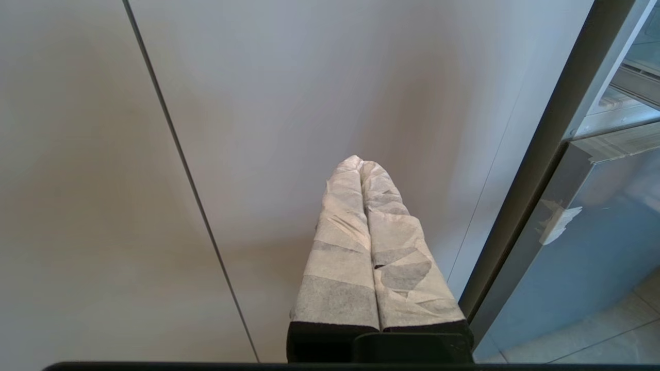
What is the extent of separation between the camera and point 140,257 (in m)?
0.416

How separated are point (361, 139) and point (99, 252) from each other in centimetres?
33.7

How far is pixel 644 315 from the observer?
1.118 meters

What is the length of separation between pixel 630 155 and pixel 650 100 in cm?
11.6

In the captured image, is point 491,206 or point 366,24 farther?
point 491,206

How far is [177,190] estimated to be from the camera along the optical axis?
1.218 feet

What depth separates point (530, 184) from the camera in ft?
1.985

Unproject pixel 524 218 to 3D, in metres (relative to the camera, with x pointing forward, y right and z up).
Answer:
(0.650, 0.383, -0.055)

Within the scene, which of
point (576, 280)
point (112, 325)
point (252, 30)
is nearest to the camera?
point (252, 30)

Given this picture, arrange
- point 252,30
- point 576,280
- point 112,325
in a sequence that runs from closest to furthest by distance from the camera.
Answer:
point 252,30 < point 112,325 < point 576,280

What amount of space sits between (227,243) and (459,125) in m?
0.353

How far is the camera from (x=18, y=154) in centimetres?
29.3

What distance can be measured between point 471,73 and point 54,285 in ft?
1.836

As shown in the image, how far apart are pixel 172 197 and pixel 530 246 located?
0.628 meters

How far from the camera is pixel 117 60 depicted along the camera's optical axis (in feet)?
0.894

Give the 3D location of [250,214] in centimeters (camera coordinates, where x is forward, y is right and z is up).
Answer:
(43.3, -10.0, -3.1)

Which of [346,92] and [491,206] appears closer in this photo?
[346,92]

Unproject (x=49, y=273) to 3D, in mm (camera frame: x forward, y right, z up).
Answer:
(387, -321, -97)

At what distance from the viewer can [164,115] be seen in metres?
0.314

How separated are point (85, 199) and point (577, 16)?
590 millimetres

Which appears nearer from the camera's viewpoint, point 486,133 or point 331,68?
point 331,68

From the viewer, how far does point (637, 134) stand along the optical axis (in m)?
0.536

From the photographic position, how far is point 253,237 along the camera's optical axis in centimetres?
46.3
